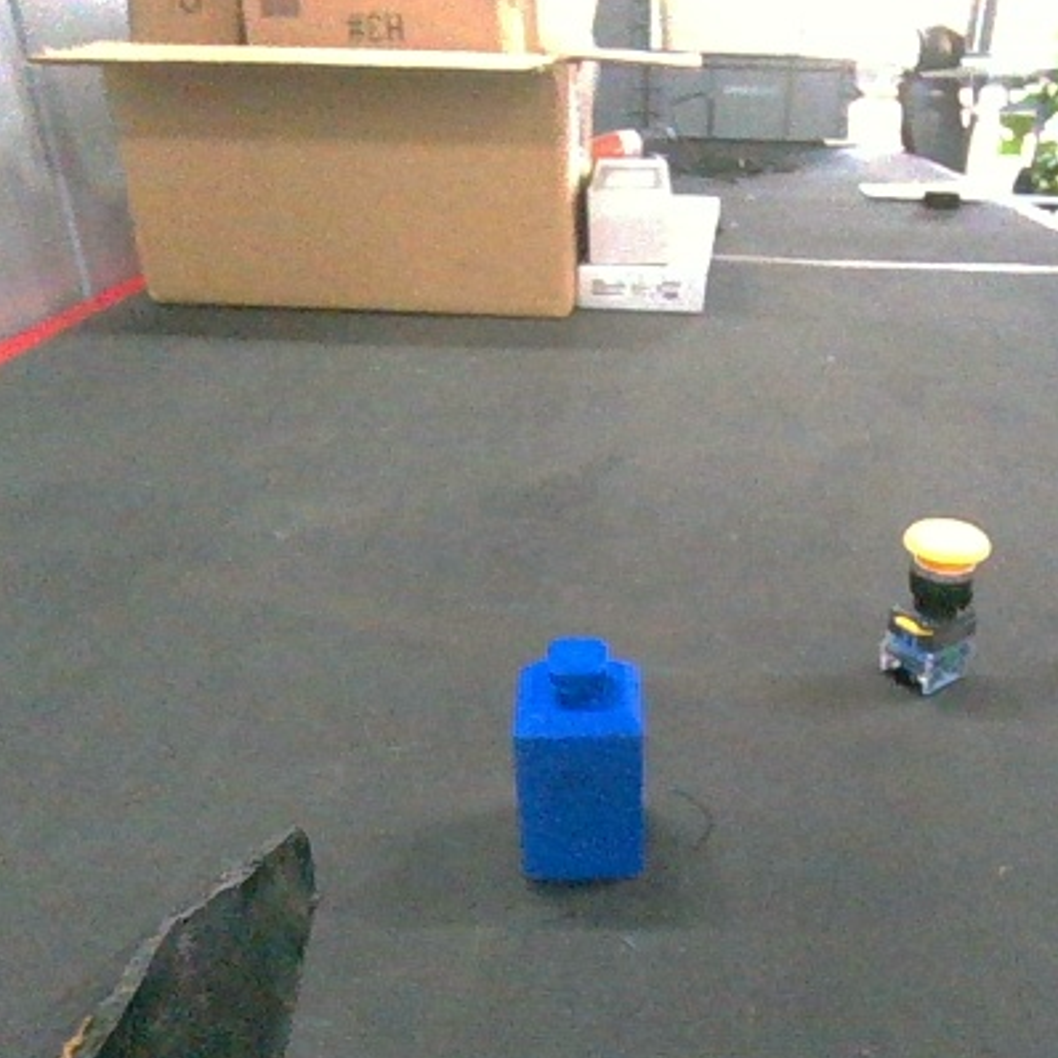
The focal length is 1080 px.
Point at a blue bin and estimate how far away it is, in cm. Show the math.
Pixel: (578, 729)
Edges: (576, 636), (581, 881)
Span in pixels = √((581 - 576)² + (881 - 636)²) = 245 px
Real span ≈ 9.5 cm
Depth = focal length × real span / span in pixels = 1080 × 9.5 / 245 = 41.9 cm
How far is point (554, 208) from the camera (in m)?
1.094
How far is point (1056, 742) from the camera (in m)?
0.500
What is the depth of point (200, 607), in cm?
60.1
